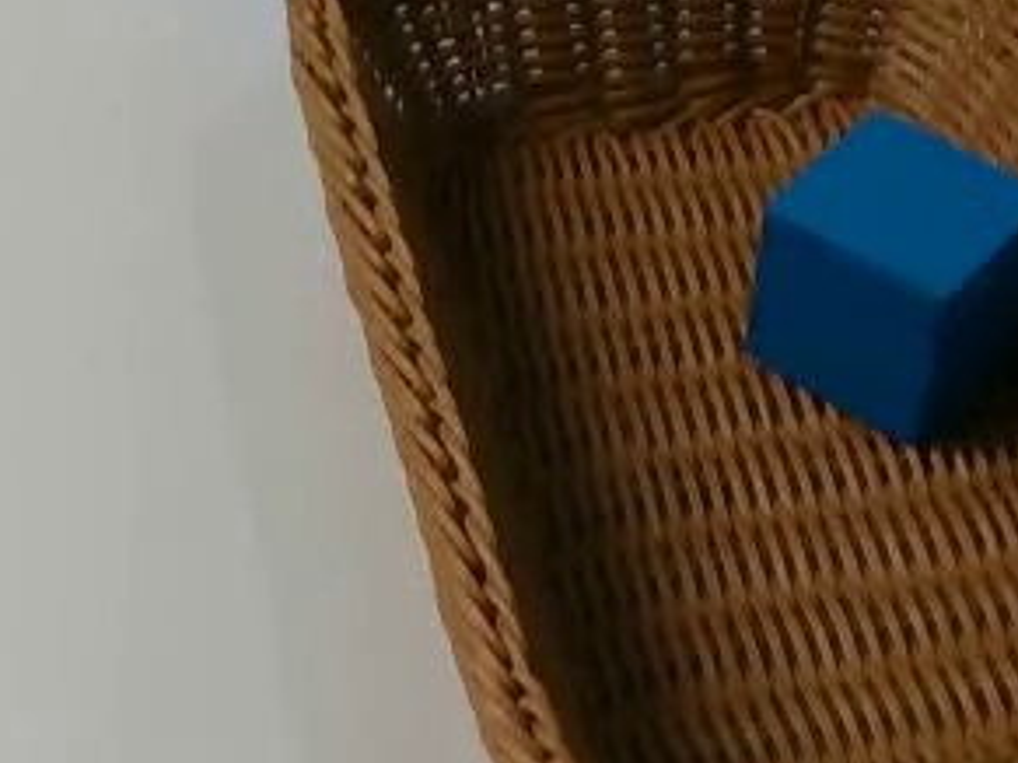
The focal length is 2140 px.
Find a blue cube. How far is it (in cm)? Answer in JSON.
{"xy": [900, 246], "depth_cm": 49.5}
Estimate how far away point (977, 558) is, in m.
0.504
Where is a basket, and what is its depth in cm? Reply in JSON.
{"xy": [792, 659], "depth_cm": 48.5}
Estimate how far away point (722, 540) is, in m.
0.506
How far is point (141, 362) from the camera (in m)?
0.550
